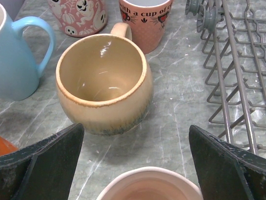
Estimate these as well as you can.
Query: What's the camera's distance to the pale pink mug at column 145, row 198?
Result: about 191 millimetres
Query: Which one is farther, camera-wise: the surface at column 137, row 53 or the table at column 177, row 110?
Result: the table at column 177, row 110
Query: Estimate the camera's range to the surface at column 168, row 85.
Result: about 272 millimetres
